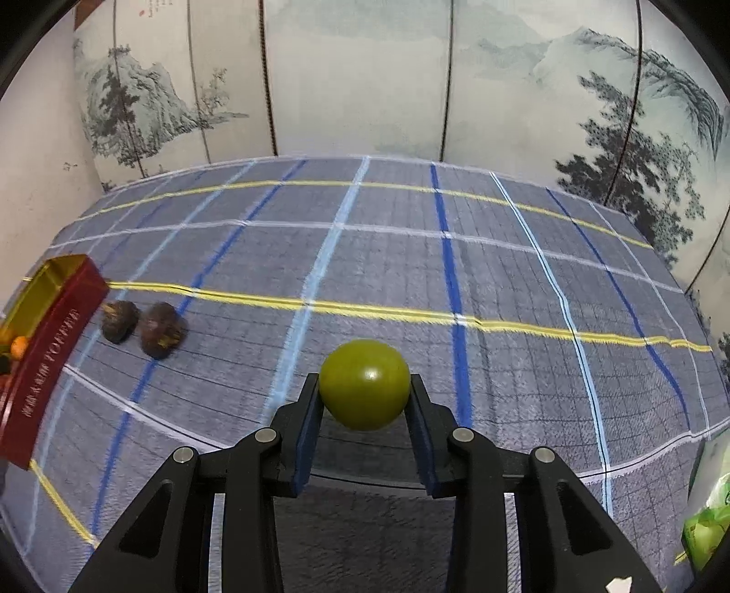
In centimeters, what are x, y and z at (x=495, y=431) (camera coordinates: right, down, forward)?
(7.3, 6.6, 13.0)

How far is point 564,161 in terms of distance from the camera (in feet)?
1.659

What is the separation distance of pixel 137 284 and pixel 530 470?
325 mm

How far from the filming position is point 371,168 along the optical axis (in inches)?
14.85

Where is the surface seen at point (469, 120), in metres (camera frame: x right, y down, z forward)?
(0.277, -0.490, 0.564)

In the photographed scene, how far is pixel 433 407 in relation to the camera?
0.091m

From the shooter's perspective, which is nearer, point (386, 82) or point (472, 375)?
point (472, 375)

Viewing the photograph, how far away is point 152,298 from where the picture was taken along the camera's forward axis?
202 millimetres

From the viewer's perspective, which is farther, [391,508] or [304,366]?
[304,366]

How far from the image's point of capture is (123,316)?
164 millimetres

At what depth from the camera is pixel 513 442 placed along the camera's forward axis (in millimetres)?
124

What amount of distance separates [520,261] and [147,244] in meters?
0.419

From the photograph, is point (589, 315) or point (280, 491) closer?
point (280, 491)

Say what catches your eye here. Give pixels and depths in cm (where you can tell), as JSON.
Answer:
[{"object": "green fruit", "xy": [364, 384], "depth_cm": 9.4}, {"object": "red tin", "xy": [44, 356]}, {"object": "checked cloth", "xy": [411, 274], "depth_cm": 21.5}]

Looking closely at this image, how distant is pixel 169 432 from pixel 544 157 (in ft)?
2.798

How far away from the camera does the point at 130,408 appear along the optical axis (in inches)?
5.23

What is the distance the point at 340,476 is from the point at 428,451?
0.068m

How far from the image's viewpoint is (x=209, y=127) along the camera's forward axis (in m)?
0.817
